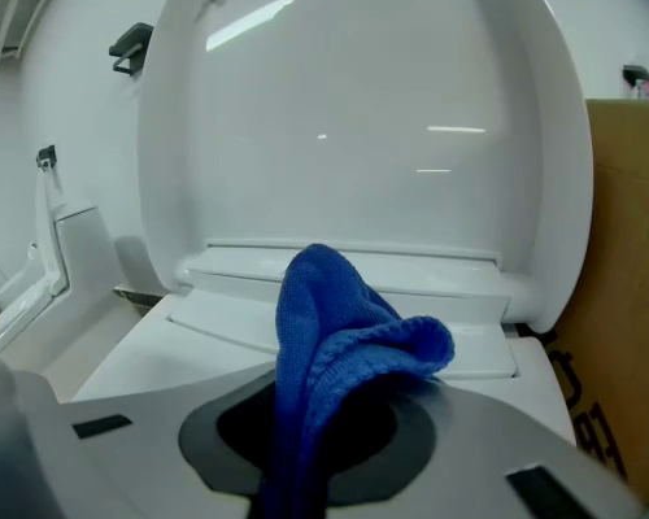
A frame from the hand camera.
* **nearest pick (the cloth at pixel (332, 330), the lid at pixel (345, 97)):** cloth
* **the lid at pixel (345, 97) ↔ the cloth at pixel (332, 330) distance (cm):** 17.3
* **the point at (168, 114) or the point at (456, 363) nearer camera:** point at (456, 363)
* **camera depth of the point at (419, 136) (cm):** 13.2
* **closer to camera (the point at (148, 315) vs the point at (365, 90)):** point at (365, 90)
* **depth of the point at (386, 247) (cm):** 16.5
